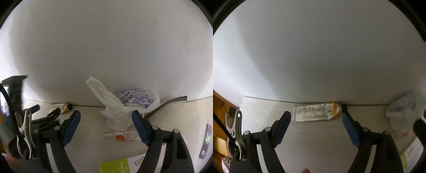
The real-world distance between point (70, 46) and the tube located at (62, 107) is approximately 8 in.
The real-world distance between point (138, 70) and point (108, 55) is approximately 3 in.
The real-world distance between point (162, 54) and point (93, 65) is approximately 5 in.
The real-world distance between point (107, 135) and point (164, 60) is approximately 9 in.
Point (138, 70) has a depth from the camera of 6 in.
Point (93, 65) lies at roughly 6 in from the camera.
